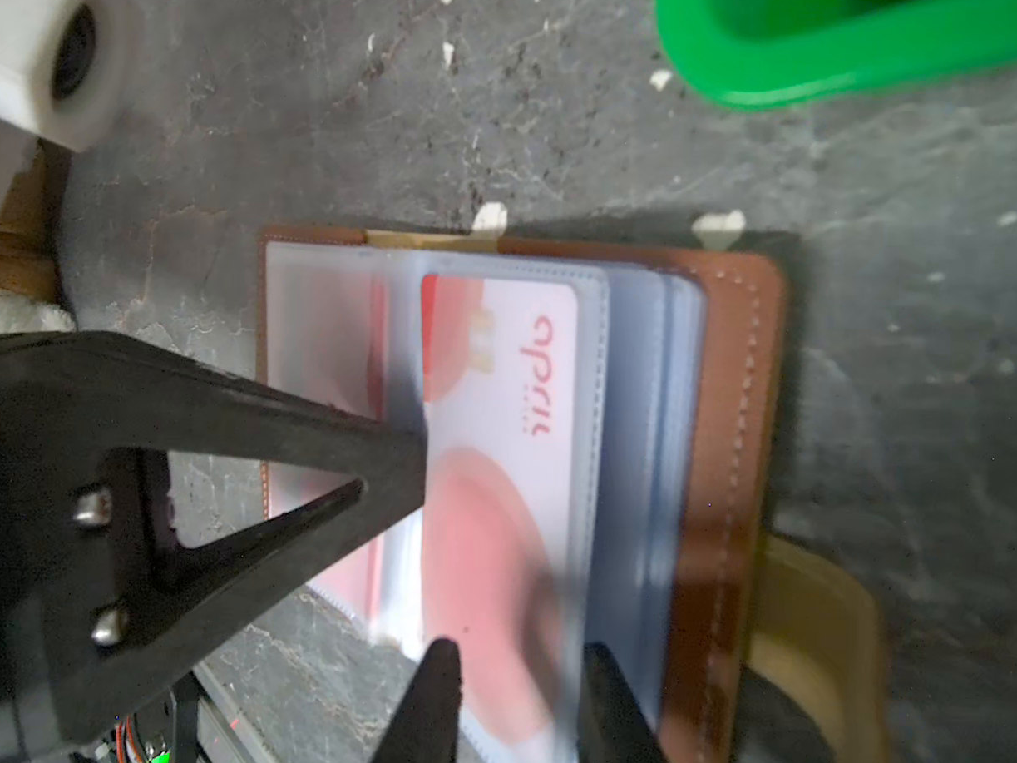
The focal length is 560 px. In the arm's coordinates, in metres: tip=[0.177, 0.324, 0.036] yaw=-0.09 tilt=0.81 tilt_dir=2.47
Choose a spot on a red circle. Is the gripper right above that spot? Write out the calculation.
Red circle: at (481, 556)
Where the gripper would land: (533, 652)
Offset right in the picture ≈ -0.016 m
Offset up in the picture ≈ 0.011 m
Picture right, in the arm's axes = (cos(yaw), sin(yaw)) = (cos(-0.09), sin(-0.09)) = (0.996, -0.090)
Picture up, in the arm's axes = (-sin(yaw), cos(yaw)) = (0.090, 0.996)
Move = offset right · picture right + offset up · picture up = -0.016 · (0.996, -0.090) + 0.011 · (0.090, 0.996) = (-0.015, 0.012) m
Goal = tip + move = (0.177, 0.324) + (-0.015, 0.012) = (0.162, 0.336) m
Distance to move = √((-0.015)² + 0.012²) = 0.019 m
Lined up (within 0.02 m)? 0.019 < 0.02, so yes
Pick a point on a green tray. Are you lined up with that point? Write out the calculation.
Green tray: at (791, 65)
Where the gripper would land: (533, 652)
Offset right in the picture ≈ 0.046 m
Offset up in the picture ≈ 0.075 m
Picture right, in the arm's axes = (cos(yaw), sin(yaw)) = (cos(-0.09), sin(-0.09)) = (0.996, -0.090)
Picture up, in the arm's axes = (-sin(yaw), cos(yaw)) = (0.090, 0.996)
Move = offset right · picture right + offset up · picture up = 0.046 · (0.996, -0.090) + 0.075 · (0.090, 0.996) = (0.053, 0.071) m
Goal = tip + move = (0.177, 0.324) + (0.053, 0.071) = (0.230, 0.395) m
Distance to move = √(0.053² + 0.071²) = 0.089 m
Lined up (within 0.02 m)? 0.089 ≥ 0.02, so no
